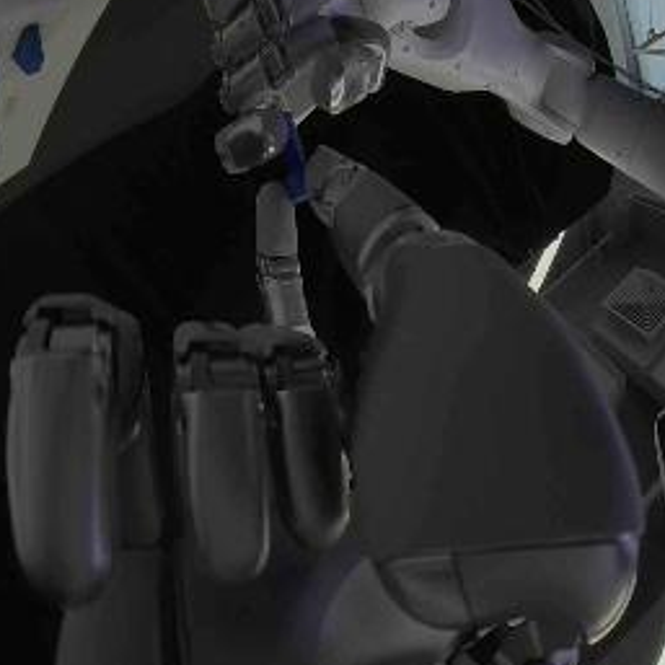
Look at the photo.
(1) Let me know the depth of the spot at pixel <71, 58>. Report lengths in cm. Leave out the unit.
Solution: 20.4
(2) Depth of the spot at pixel <580, 161> from the viewer? Report lengths in cm. Leave out the unit.
Solution: 119.6
(3) depth of the spot at pixel <637, 148>
Report lengths in cm. Leave out the unit.
Solution: 30.0
(4) Could you work out the distance between the spot at pixel <526, 228> and the spot at pixel <606, 327>? Report lengths in cm. Leave out the unit.
Solution: 142.4
(5) What is the depth separation between the spot at pixel <560, 6> and the spot at pixel <604, 316>, the farther of the two? Report lengths in cm. Leave out the unit.
Solution: 120.8
(6) distance camera the spot at pixel <526, 228>
Report lengths in cm. Leave out the unit.
Solution: 129.8
(7) For this image, determine the depth of the spot at pixel <606, 327>. Report lengths in cm. Leave out the unit.
Solution: 204.7
